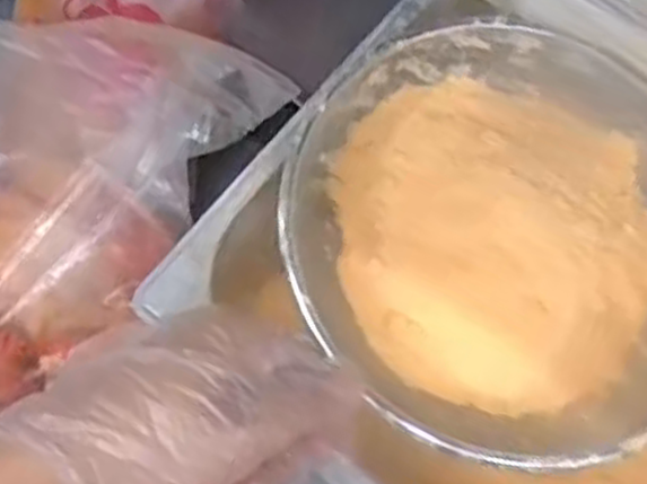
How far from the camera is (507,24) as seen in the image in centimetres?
45.0

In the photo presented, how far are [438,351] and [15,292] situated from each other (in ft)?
0.717

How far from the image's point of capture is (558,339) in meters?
0.425

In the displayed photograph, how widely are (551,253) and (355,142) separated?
11.3cm

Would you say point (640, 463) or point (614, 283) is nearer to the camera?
point (614, 283)

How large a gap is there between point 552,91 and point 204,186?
0.650 ft

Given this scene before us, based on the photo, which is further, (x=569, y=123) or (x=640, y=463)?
(x=640, y=463)

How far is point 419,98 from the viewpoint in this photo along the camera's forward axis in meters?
0.469

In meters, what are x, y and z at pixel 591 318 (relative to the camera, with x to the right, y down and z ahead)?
(0.129, 0.037, 0.434)

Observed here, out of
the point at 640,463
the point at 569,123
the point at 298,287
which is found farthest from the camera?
the point at 640,463

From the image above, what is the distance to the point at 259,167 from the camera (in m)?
0.432

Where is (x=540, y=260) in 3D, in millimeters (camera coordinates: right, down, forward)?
(103, 8, 424)

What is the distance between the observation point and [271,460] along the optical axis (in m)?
0.359

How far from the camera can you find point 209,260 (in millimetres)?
422

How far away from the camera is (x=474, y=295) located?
1.396 feet

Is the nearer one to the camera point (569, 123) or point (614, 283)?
point (614, 283)

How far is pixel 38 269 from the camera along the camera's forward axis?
46.1 cm

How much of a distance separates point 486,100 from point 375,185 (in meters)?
0.077

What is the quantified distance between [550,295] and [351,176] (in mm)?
115

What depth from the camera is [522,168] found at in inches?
17.35

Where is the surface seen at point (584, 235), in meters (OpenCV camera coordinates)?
(0.127, -0.003, 0.435)

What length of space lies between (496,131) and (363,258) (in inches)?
3.71

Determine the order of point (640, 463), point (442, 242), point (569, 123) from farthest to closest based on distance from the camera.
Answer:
point (640, 463) → point (569, 123) → point (442, 242)
